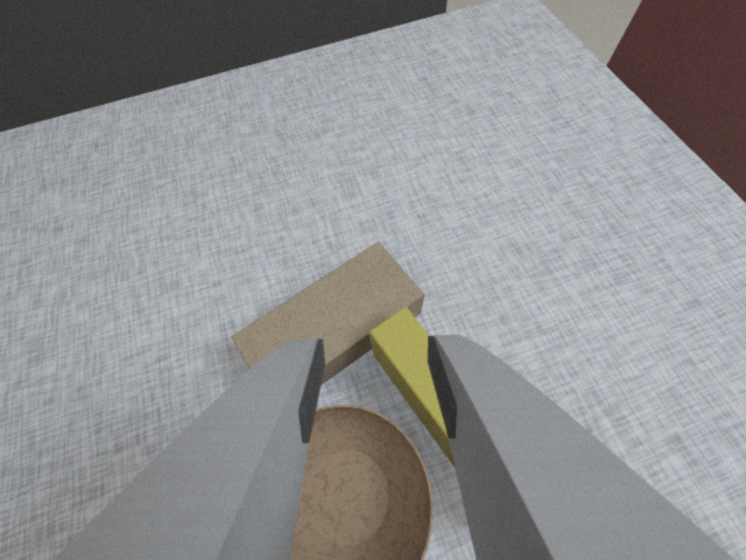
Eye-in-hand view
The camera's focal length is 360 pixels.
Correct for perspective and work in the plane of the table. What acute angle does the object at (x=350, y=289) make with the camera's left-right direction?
36 degrees.
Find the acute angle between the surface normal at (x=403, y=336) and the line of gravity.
0 degrees.
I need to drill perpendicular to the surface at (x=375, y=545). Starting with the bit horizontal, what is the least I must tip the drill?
47 degrees.
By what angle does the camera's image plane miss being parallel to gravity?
64 degrees.
